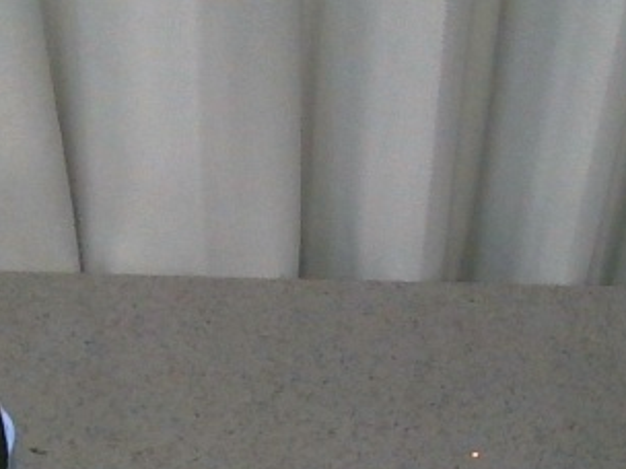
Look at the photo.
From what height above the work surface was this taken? 14 inches
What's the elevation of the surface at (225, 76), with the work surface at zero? 6 inches
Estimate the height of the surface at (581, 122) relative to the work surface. 5 inches
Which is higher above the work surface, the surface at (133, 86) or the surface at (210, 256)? the surface at (133, 86)
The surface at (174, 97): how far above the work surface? 6 inches
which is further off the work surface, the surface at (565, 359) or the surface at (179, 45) the surface at (179, 45)
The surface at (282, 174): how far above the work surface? 3 inches
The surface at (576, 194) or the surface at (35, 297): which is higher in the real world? the surface at (576, 194)
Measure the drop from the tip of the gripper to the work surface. 11 inches
